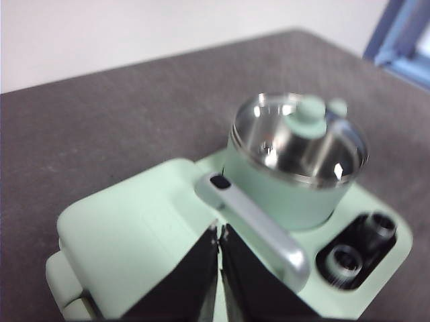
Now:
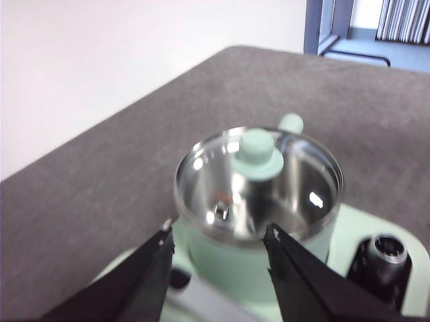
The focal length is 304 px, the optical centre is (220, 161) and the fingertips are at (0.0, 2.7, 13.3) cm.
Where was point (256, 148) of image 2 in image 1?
[310, 110]
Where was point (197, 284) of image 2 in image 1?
[235, 191]
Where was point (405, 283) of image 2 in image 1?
[385, 252]
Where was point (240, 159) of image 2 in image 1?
[292, 116]
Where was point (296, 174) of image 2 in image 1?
[327, 148]
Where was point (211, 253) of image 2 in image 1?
[248, 176]
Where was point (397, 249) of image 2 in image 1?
[389, 226]
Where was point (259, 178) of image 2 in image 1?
[302, 134]
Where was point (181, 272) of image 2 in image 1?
[224, 178]
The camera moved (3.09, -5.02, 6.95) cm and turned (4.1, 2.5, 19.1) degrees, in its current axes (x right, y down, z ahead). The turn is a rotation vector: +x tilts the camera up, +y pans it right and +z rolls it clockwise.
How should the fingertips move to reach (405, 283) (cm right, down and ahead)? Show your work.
Same point in image 1: (385, 252)
Lens distortion: small
Without the rotation = (385, 252) rotated by (-4.1, -2.5, -19.1) degrees = (395, 216)
Parallax in y = 216 - 283 = -67 px
Pixels from centre = 216 - 161 = 55 px
Depth = (focal length × move down - pixels from centre × move ahead) / parallax = (304 × (-5.02) - 55 × 6.95) / (-67) = (-1526.08 - 382.25) / (-67) = -1908.33 / (-67) = 28.5 cm
Right of the camera = (x - centre x) × depth / focal length = (405 - 220) × 28.5 / 304 = 17.3 cm
Down from the camera = (y - centre y) × depth / focal length = (283 - 161) × 28.5 / 304 = 11.4 cm
From the fingertips = (right, down, depth) - fingertips = (17.3, 11.4, 28.5) - (0.0, 2.7, 13.3) = (17.3, 8.7, 15.2) cm
Would closing now pinch that exact spot? no
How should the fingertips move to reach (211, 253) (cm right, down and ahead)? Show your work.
Same point in image 1: (248, 176)
Lens distortion: small
Without the rotation = (248, 176) rotated by (-4.1, -2.5, -19.1) degrees = (242, 190)
Parallax in y = 190 - 253 = -63 px
Pixels from centre = 190 - 161 = 29 px
Depth = (focal length × move down - pixels from centre × move ahead) / parallax = (304 × (-5.02) - 29 × 6.95) / (-63) = (-1526.08 - 201.55) / (-63) = -1727.63 / (-63) = 27.4 cm
Right of the camera = (x - centre x) × depth / focal length = (211 - 220) × 27.4 / 304 = -0.8 cm
Down from the camera = (y - centre y) × depth / focal length = (253 - 161) × 27.4 / 304 = 8.3 cm
From the fingertips = (right, down, depth) - fingertips = (-0.8, 8.3, 27.4) - (0.0, 2.7, 13.3) = (-0.8, 5.6, 14.1) cm
Would closing now pinch that exact spot? no
